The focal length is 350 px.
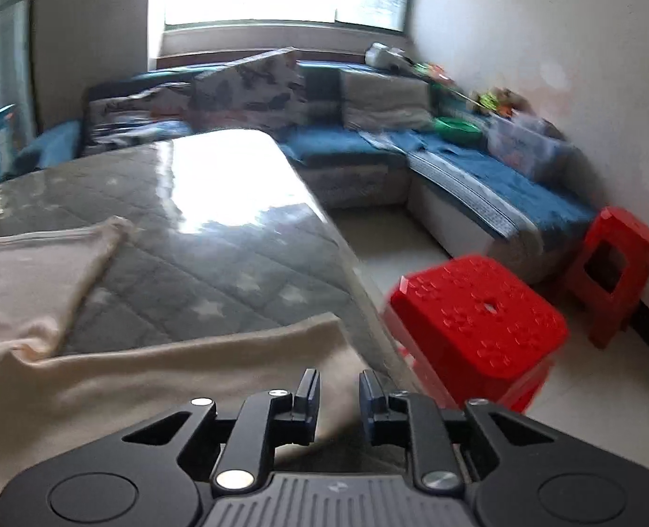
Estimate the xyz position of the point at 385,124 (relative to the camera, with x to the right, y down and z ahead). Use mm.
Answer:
(338, -799, 1868)

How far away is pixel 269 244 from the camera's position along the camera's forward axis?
306mm

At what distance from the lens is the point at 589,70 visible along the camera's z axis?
3.713 ft

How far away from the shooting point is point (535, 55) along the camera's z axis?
55.99 inches

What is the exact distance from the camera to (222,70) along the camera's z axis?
1.63 metres

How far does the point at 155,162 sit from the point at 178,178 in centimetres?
9.4

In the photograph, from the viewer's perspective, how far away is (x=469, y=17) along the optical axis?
178.0 cm

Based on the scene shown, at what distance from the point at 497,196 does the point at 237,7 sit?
230.2cm

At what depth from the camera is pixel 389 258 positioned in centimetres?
143.1

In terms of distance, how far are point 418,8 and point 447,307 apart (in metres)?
2.80

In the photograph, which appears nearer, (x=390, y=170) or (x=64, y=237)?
(x=64, y=237)

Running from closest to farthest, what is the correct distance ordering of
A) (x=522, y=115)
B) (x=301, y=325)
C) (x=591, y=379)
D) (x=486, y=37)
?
(x=301, y=325), (x=591, y=379), (x=522, y=115), (x=486, y=37)

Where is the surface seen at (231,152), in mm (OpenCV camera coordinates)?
(-142, -171, 507)

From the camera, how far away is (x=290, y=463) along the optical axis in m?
0.14

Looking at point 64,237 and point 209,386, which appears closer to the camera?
point 209,386

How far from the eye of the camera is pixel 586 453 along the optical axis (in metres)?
0.05

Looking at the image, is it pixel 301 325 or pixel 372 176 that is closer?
pixel 301 325

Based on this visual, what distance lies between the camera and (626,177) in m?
1.10

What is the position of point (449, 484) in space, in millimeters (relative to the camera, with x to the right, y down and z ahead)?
(21, 37, 48)

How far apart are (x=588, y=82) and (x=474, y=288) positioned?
1492mm

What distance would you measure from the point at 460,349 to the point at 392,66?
6.810 ft

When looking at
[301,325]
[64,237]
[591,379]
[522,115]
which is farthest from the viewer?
[522,115]

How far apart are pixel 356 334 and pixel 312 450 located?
0.301 feet
